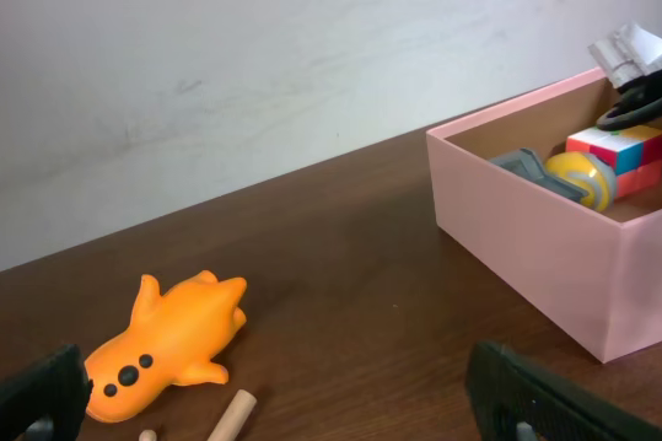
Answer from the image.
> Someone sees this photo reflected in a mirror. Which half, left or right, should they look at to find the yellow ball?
left
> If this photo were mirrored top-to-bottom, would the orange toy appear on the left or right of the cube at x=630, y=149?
left
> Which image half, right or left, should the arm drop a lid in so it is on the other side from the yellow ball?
left
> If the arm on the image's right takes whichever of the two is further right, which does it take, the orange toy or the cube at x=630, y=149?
the cube
